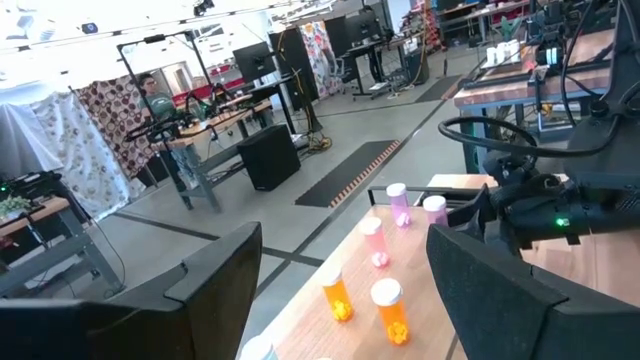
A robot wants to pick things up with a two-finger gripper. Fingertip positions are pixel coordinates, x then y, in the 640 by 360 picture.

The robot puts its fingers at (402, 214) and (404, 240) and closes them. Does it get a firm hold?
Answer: No

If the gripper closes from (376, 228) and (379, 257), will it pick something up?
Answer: Yes

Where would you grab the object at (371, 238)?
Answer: [[357, 247], [393, 237]]

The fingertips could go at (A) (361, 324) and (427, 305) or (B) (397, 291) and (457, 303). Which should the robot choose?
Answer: A

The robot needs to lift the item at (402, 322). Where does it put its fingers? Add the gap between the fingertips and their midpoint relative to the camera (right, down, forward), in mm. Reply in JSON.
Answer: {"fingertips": [[368, 318], [418, 305]], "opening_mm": 48, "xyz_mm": [66, 120, 300]}

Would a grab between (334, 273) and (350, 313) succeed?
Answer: Yes

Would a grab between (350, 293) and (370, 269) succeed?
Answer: No

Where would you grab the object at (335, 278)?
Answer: [[321, 319], [351, 272]]

